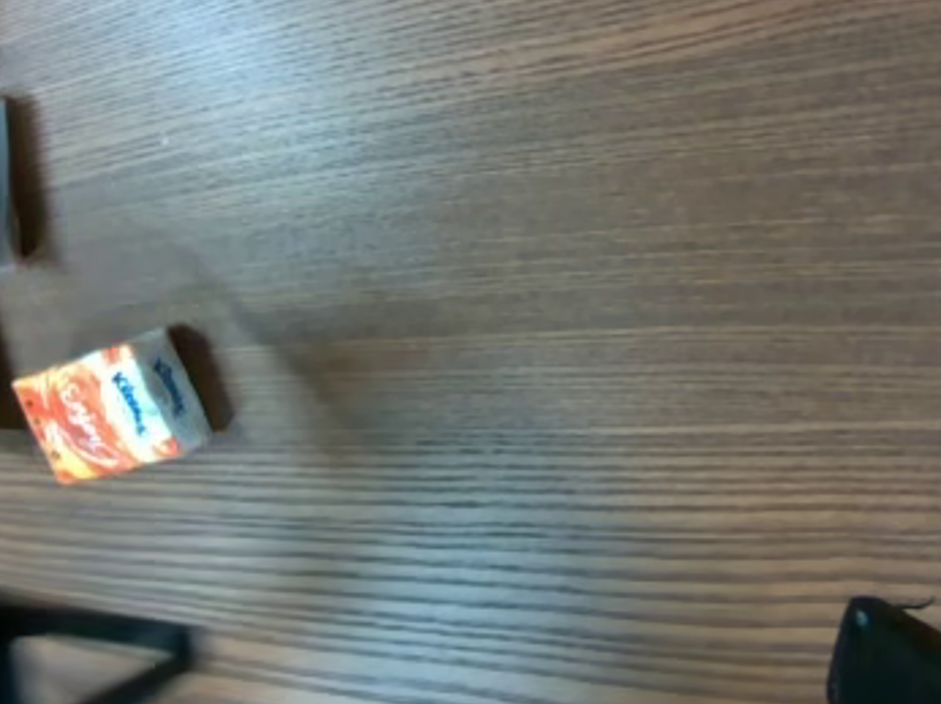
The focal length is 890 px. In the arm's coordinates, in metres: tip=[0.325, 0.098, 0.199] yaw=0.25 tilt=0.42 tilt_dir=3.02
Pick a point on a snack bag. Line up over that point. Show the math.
Snack bag: pixel (110, 406)
Going straight down, the gripper lands at: (662, 256)
Gap right in the image ≈ -0.209 m
Gap up in the image ≈ -0.076 m
Image right, in the arm's axes = (cos(yaw), sin(yaw)) = (cos(0.25), sin(0.25)) = (0.969, 0.247)
Image up, in the arm's axes = (-sin(yaw), cos(yaw)) = (-0.247, 0.969)
Move = gap right × image right + gap up × image up = -0.209 × (0.969, 0.247) + (-0.076) × (-0.247, 0.969) = (-0.184, -0.125) m
New position = tip + move = (0.325, 0.098) + (-0.184, -0.125) = (0.141, -0.027) m
Distance to move = √((-0.184)² + (-0.125)²) = 0.222 m
Already lined up (within 0.02 m)? 0.222 ≥ 0.02, so no
